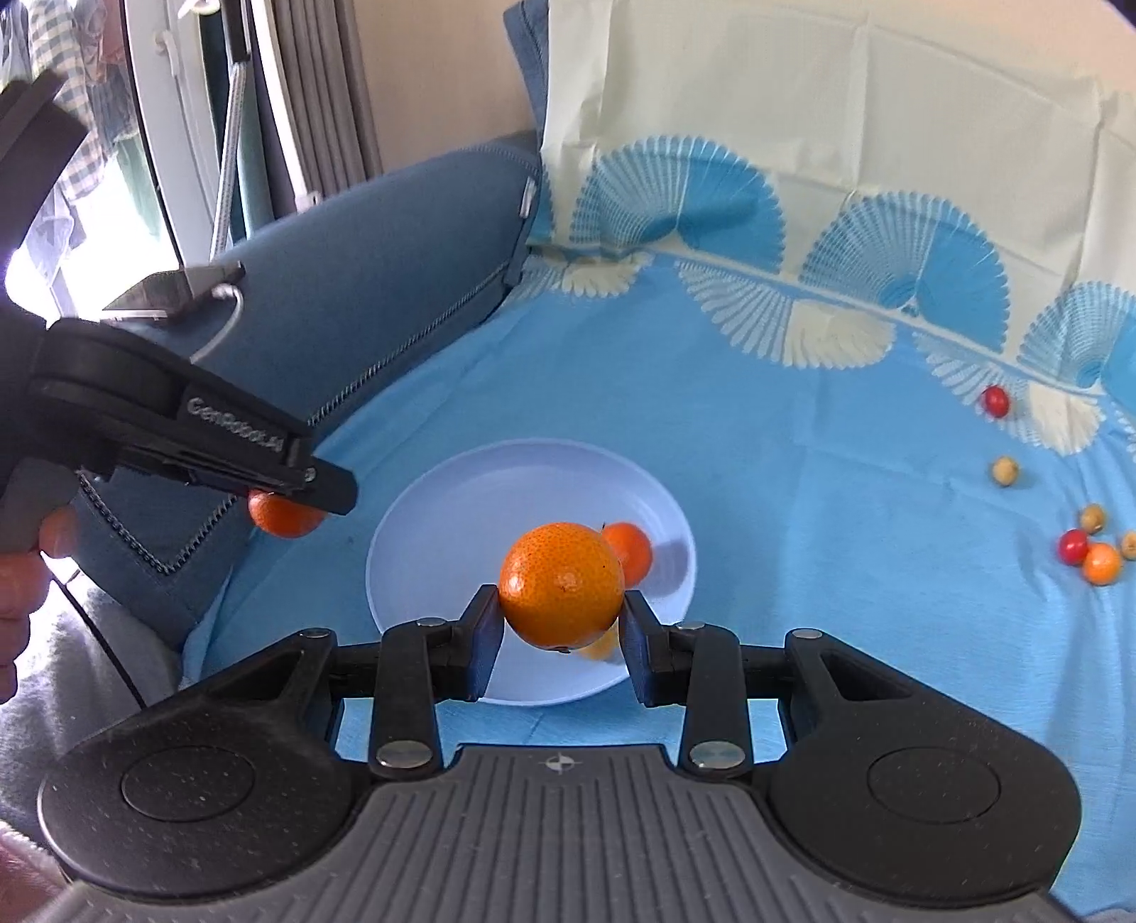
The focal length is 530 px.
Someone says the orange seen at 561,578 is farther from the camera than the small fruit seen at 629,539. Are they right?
no

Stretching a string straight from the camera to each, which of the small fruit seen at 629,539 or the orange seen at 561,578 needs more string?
the small fruit

